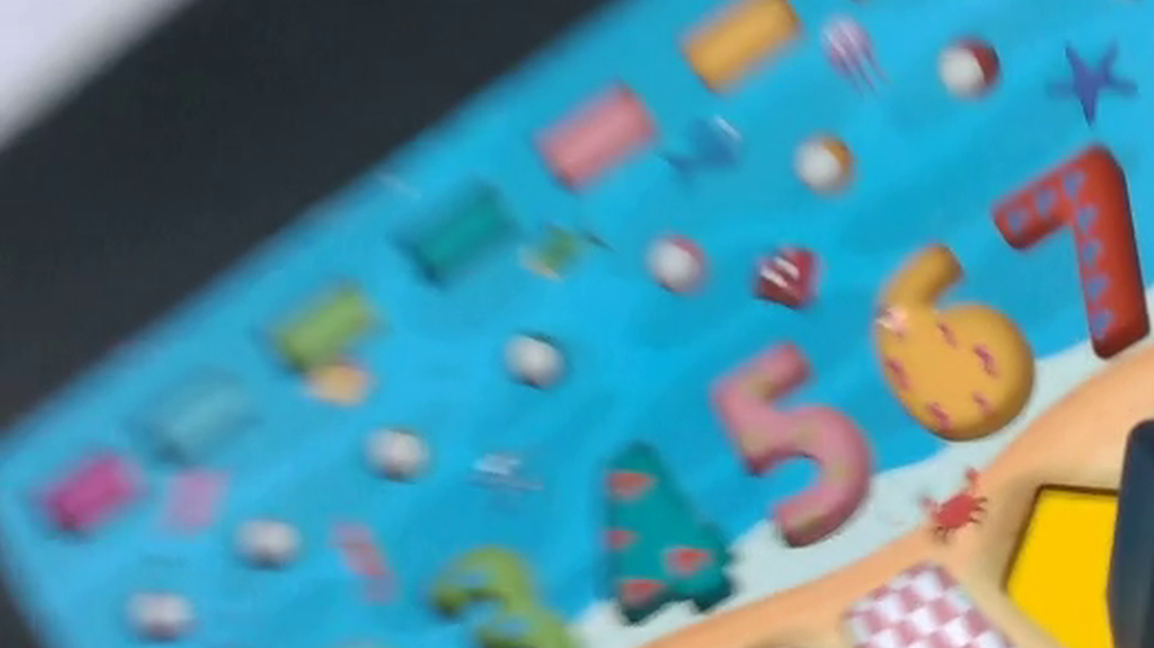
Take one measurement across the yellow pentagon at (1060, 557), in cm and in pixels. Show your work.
Actual size ≈ 3.1 cm
Endpoints: (1059, 641), (1062, 489)
Apparent size = √((1062 - 1059)² + (641 - 489)²) = 152 px
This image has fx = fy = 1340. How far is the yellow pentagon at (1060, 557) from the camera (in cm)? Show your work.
Depth = focal length · actual size / apparent size = 1340 · 3.1 / 152 = 27.3 cm
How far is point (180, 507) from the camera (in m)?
0.329
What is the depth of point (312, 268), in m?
0.329
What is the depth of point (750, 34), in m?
0.310
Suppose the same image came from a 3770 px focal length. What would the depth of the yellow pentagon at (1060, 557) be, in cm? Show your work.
Depth = focal length · actual size / apparent size = 3770 · 3.1 / 152 = 76.9 cm
